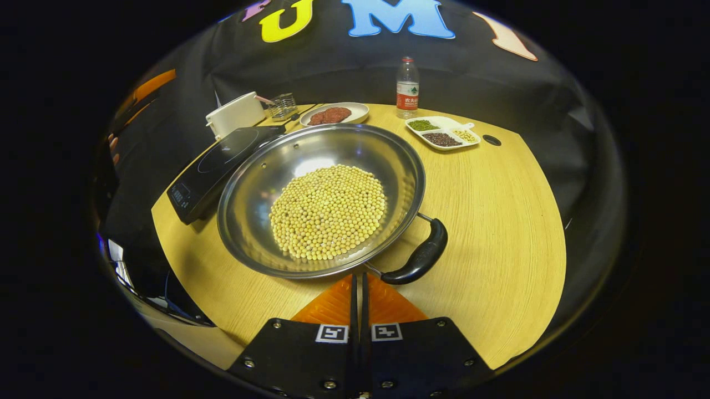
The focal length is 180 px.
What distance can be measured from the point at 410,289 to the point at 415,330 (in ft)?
0.38

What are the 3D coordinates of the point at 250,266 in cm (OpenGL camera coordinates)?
(-9.5, -6.4, -13.2)

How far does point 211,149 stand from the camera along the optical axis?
1.236 feet

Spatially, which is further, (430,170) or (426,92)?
(426,92)

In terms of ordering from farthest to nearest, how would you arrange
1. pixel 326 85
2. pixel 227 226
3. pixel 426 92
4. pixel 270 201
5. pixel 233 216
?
pixel 326 85 → pixel 426 92 → pixel 270 201 → pixel 233 216 → pixel 227 226

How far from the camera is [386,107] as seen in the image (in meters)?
0.52

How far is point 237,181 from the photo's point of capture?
22.5cm

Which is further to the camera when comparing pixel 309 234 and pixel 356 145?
pixel 356 145

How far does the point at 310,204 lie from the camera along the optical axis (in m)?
0.25

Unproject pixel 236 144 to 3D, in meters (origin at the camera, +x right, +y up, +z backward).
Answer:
(-0.307, 0.173, -0.359)

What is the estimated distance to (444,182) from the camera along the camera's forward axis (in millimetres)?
267

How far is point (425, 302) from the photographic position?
0.502 ft

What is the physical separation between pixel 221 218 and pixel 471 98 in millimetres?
692

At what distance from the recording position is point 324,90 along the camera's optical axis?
56.8cm

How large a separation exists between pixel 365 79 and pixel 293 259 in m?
0.65

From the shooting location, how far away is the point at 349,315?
0.279 ft

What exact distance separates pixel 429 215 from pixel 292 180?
22.4cm

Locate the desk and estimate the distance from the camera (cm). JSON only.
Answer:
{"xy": [499, 221], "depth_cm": 19.9}
